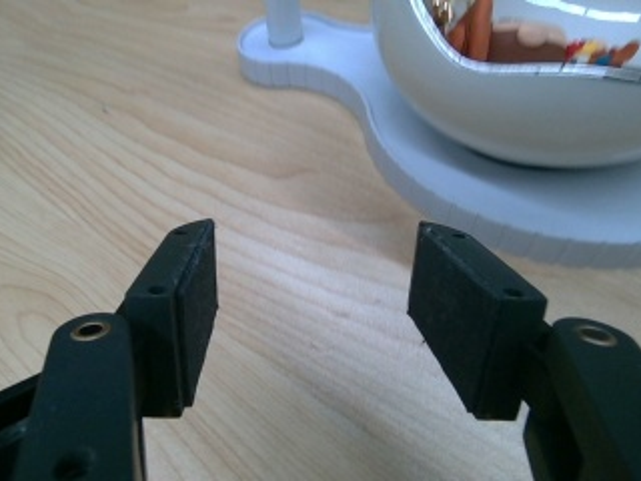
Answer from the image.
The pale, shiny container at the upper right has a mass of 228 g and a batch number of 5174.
**Between pixel (145, 137) and the bowl near (547, 91), which is nearer the lens?**
The bowl near (547, 91)

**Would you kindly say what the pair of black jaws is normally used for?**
Gripping and holding objects

**Tell me: pixel (553, 445) or pixel (47, 215), which is nearer the camera?**
Pixel (553, 445)

**What is the direct line distance between pixel (527, 51) and pixel (513, 101)? A rough figure will do.**
2 inches

**From where the camera is, is pixel (273, 191) the more distant one compared to pixel (513, 101)? Reply YES or NO.**
YES

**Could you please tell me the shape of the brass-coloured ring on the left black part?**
Round, like a circle

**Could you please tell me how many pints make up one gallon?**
8 pints

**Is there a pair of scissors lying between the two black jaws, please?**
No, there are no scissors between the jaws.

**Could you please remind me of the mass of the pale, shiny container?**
228 g

